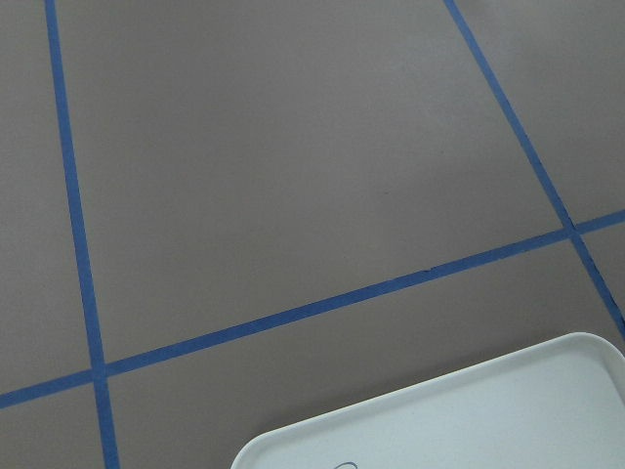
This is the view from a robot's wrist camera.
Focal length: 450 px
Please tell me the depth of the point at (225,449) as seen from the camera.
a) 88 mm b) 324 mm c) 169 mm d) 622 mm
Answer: b) 324 mm
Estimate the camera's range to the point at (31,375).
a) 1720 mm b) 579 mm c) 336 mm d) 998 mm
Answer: c) 336 mm
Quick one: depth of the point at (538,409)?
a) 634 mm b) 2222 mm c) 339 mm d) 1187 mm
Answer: c) 339 mm
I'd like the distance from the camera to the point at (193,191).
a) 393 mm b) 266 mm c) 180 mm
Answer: a) 393 mm
